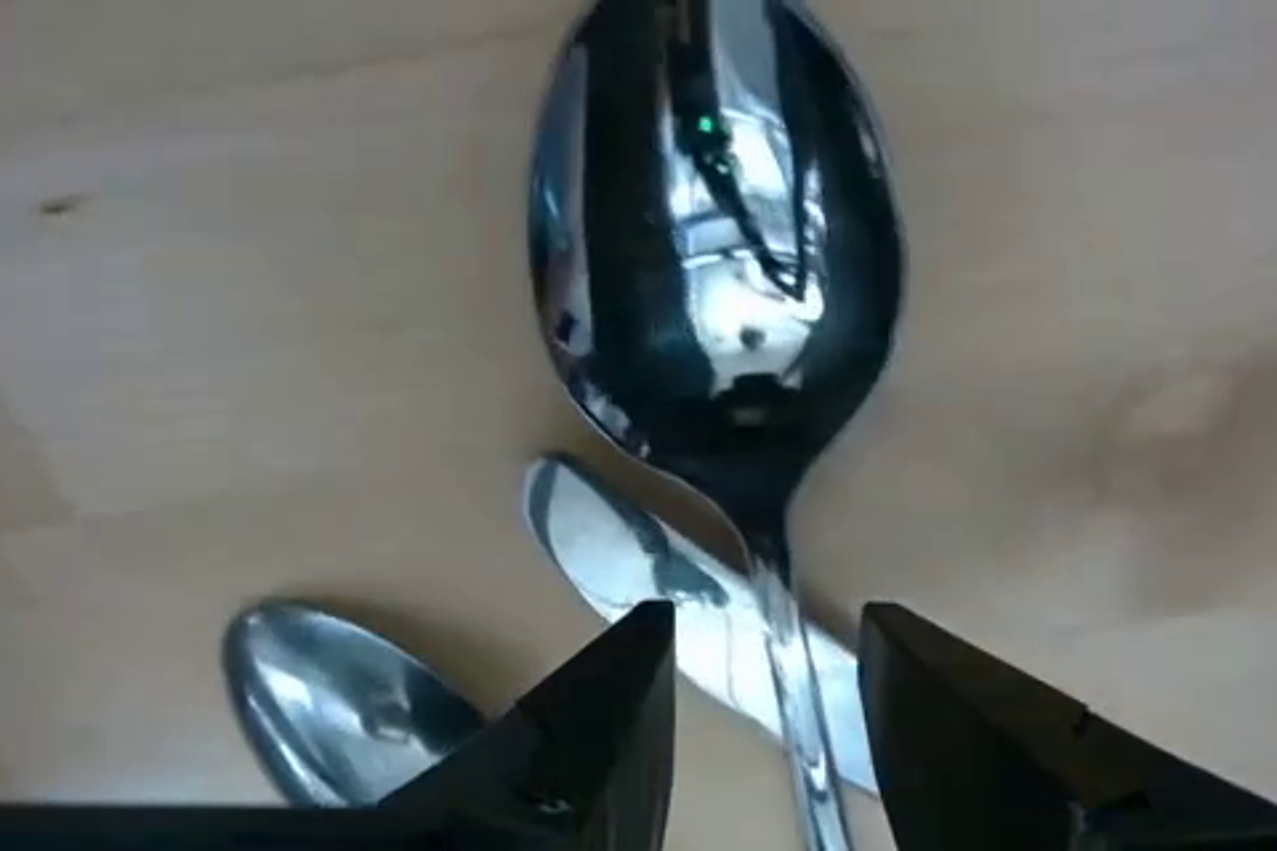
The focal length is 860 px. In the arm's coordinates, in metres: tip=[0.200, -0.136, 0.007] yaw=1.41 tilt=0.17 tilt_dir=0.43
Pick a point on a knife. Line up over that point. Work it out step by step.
Knife: at (629, 559)
Spot straight below the gripper: (723, 571)
Gap right in the image ~ -0.014 m
Gap up in the image ~ 0.003 m
Image right, in the arm's axes = (cos(yaw), sin(yaw)) = (cos(1.41), sin(1.41)) = (0.160, 0.987)
Image up, in the arm's axes = (-sin(yaw), cos(yaw)) = (-0.987, 0.160)
Move = gap right * image right + gap up * image up = -0.014 * (0.160, 0.987) + 0.003 * (-0.987, 0.160) = (-0.005, -0.013) m
Goal = tip + move = (0.200, -0.136) + (-0.005, -0.013) = (0.195, -0.149) m
Length of the move = sqrt((-0.005)**2 + (-0.013)**2) = 0.014 m
Already lined up (within 0.02 m)? 0.014 < 0.02, so yes
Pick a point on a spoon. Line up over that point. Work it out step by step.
Spoon: at (355, 716)
Spot straight below the gripper: (723, 571)
Gap right in the image ~ -0.056 m
Gap up in the image ~ -0.024 m
Image right, in the arm's axes = (cos(yaw), sin(yaw)) = (cos(1.41), sin(1.41)) = (0.160, 0.987)
Image up, in the arm's axes = (-sin(yaw), cos(yaw)) = (-0.987, 0.160)
Move = gap right * image right + gap up * image up = -0.056 * (0.160, 0.987) + (-0.024) * (-0.987, 0.160) = (0.015, -0.059) m
Goal = tip + move = (0.200, -0.136) + (0.015, -0.059) = (0.215, -0.195) m
Length of the move = sqrt(0.015**2 + (-0.059)**2) = 0.061 m
Already lined up (within 0.02 m)? 0.061 >= 0.02, so no
